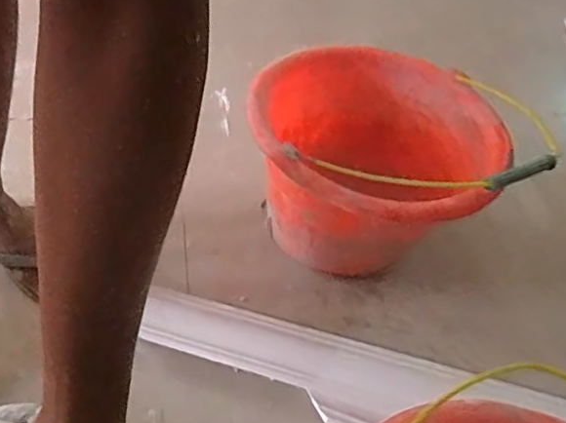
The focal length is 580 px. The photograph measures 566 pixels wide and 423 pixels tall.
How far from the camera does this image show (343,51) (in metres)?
0.831

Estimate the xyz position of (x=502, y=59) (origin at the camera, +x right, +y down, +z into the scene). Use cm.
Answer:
(52.3, -38.1, 162.5)

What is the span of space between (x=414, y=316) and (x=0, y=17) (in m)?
0.601

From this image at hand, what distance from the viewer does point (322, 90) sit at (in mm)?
834

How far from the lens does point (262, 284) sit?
772 mm

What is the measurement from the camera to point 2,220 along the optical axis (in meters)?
0.667

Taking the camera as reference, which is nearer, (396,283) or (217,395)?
(217,395)

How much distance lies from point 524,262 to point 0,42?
749mm

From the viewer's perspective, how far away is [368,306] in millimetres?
777

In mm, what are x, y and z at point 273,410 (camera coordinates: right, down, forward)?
(-15, 219, 651)

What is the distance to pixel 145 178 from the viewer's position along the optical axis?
28.4cm

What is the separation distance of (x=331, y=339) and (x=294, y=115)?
0.309 metres

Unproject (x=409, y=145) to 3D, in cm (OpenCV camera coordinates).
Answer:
(15.3, -8.5, 81.0)

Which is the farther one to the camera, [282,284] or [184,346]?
[282,284]

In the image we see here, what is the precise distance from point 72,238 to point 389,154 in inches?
23.19

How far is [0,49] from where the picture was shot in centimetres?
57.3

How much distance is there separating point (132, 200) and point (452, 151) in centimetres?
56.2

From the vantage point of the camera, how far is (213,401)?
0.640 meters

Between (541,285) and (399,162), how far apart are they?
0.257m

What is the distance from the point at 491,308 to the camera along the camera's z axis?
82.1cm
